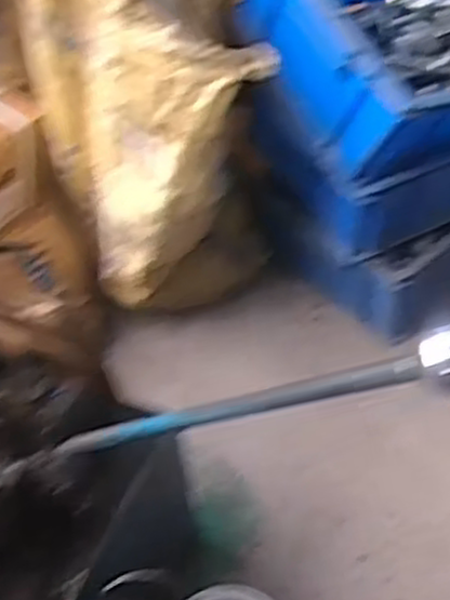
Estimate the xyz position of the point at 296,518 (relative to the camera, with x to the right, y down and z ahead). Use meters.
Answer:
(0.091, 0.275, 1.013)

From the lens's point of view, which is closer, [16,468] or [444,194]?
[16,468]

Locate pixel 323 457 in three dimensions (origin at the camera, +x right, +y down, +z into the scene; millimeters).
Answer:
(127, 202, 1030)

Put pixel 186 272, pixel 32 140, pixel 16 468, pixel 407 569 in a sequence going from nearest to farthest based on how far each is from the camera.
pixel 16 468, pixel 407 569, pixel 32 140, pixel 186 272

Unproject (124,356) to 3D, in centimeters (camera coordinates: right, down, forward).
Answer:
(-14.3, 8.1, 117.6)

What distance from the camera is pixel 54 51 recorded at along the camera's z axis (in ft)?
3.328

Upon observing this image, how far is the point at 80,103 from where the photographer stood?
1.054 metres

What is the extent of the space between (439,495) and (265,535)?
0.224 meters

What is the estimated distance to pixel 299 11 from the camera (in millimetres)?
938

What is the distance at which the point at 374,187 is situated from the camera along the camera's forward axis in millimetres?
1015

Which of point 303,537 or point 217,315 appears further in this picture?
point 217,315

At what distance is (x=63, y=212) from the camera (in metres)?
1.166

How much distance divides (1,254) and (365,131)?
19.28 inches

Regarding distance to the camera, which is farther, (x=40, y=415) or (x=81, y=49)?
(x=81, y=49)

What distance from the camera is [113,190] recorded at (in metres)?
1.063

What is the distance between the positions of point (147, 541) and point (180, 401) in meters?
0.350

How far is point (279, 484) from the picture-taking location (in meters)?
1.027

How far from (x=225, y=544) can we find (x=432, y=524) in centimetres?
25.8

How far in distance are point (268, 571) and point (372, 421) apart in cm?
22.9

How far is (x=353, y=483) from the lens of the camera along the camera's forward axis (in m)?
1.018

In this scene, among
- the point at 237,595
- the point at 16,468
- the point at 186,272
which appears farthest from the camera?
the point at 186,272

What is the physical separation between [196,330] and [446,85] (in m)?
0.494

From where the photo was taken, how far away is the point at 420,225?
1.120 m
